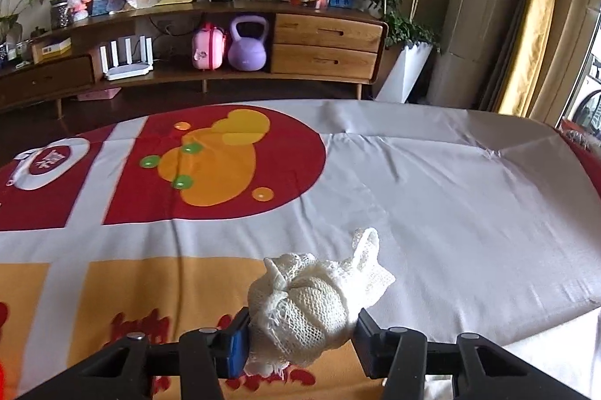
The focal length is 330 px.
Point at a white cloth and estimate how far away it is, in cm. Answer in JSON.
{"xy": [307, 303], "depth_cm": 12.2}
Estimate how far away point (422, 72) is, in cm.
160.1
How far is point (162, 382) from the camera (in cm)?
16.4
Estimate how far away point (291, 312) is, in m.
0.121
